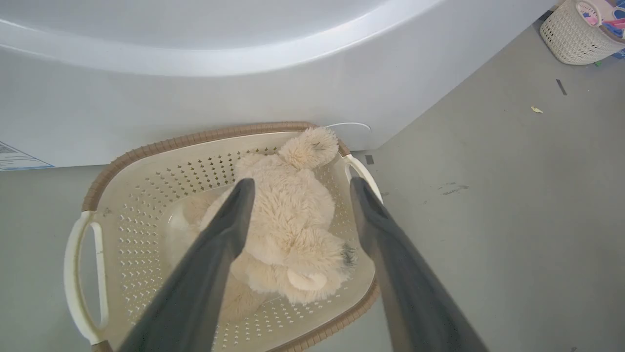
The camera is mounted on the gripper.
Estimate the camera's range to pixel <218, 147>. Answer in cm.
The distance between the lens and pixel <218, 147> is 29.5 centimetres.

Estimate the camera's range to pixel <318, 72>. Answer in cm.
The distance between the lens and pixel <318, 72> is 22.4 centimetres.

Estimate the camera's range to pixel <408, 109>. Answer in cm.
The distance between the lens and pixel <408, 109> is 32.3 centimetres.

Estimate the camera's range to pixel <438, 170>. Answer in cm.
The distance between the lens and pixel <438, 170> is 52.5 centimetres.

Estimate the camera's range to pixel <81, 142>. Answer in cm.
The distance between the lens and pixel <81, 142> is 27.6 centimetres.

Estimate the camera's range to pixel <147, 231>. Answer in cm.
The distance between the lens and pixel <147, 231> is 31.5 centimetres.

